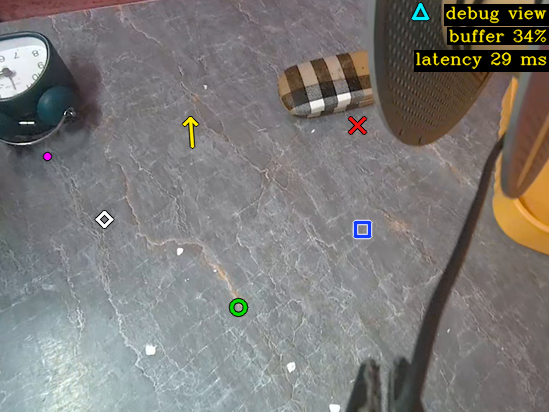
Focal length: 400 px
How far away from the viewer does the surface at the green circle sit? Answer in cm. The camera is separated from the surface at the green circle by 39 cm.
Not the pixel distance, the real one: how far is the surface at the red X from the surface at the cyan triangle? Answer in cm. Between the surface at the red X and the surface at the cyan triangle, the distance is 30 cm.
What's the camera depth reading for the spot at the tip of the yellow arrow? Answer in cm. From where the picture was taken, the spot at the tip of the yellow arrow is about 48 cm away.
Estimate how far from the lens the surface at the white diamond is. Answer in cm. The camera's distance to the surface at the white diamond comes out to 43 cm.
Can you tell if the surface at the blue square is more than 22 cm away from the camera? Yep
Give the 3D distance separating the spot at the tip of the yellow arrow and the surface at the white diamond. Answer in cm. A straight line from the spot at the tip of the yellow arrow to the surface at the white diamond would be 13 cm long.
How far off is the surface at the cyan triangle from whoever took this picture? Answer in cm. Along the camera's viewing axis, the surface at the cyan triangle is 16 cm out.
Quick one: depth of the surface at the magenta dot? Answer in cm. The picture puts the surface at the magenta dot at a depth of 46 cm.
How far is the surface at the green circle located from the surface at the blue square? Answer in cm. Taking depth into account, the surface at the green circle and the surface at the blue square are 14 cm apart.
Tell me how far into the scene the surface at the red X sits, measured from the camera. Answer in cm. The surface at the red X is at a depth of 47 cm.
